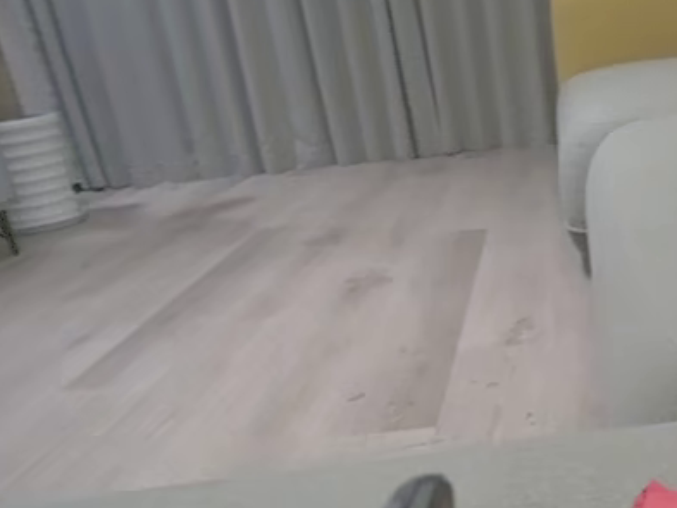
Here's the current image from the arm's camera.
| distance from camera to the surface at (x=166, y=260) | 2.60 metres. |
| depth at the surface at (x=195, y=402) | 1.54 metres. |
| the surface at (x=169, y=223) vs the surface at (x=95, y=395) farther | The surface at (x=169, y=223). |
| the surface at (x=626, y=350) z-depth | 0.66 metres. |
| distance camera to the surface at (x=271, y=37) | 3.74 metres. |
